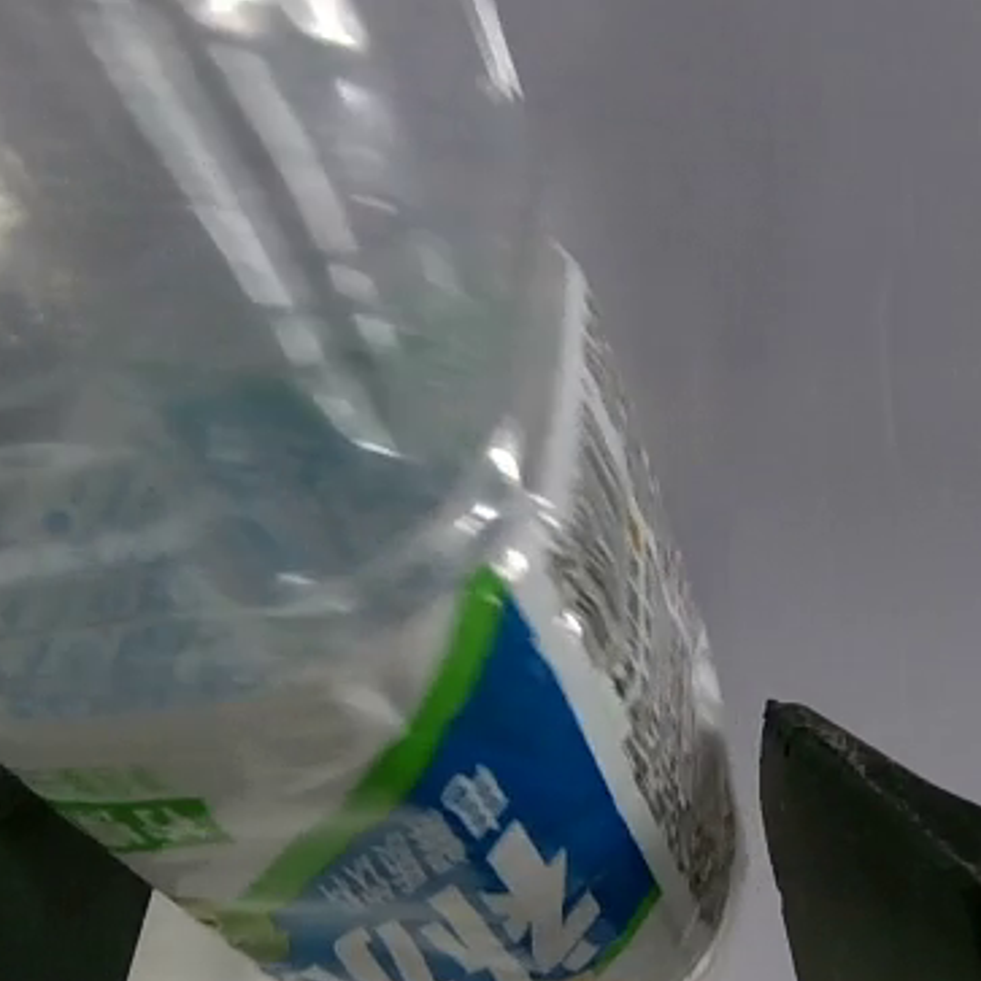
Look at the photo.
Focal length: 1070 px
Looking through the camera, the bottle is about 8.0 cm away.
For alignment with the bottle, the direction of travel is left.
